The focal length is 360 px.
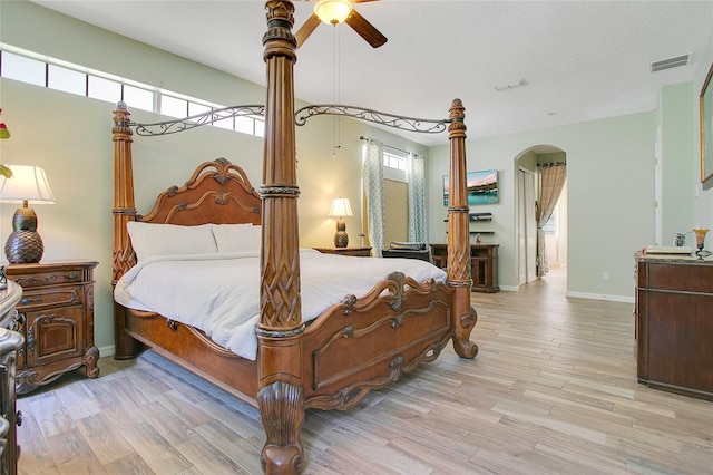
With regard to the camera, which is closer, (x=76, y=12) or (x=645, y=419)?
(x=645, y=419)

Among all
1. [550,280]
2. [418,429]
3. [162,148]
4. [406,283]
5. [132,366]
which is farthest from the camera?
[550,280]

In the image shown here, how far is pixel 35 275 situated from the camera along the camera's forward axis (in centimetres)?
232

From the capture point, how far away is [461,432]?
186cm

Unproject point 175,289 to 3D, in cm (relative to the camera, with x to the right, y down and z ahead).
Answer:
(-112, 32, 221)

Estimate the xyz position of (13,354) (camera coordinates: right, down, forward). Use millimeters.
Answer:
(-855, 291, 891)

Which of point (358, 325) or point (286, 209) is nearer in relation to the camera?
point (286, 209)

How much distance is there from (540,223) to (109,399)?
318 inches

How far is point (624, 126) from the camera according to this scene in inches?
205

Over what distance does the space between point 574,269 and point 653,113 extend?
2439 millimetres

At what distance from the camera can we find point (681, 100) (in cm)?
405

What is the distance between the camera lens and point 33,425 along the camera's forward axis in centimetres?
193

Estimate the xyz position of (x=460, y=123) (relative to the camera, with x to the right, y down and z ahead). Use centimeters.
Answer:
(82, -90, 281)

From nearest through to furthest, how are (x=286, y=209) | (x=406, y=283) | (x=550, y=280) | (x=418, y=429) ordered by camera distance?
(x=286, y=209)
(x=418, y=429)
(x=406, y=283)
(x=550, y=280)

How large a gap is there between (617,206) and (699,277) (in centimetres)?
360

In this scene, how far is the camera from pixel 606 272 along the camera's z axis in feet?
17.6

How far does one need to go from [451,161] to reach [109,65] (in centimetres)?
305

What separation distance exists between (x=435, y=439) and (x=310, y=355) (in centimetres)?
77

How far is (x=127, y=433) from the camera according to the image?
1.86 m

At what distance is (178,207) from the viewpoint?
11.2ft

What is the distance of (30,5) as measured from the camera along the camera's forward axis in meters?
2.73

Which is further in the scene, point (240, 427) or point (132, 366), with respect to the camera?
point (132, 366)

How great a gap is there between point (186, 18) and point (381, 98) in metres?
2.48
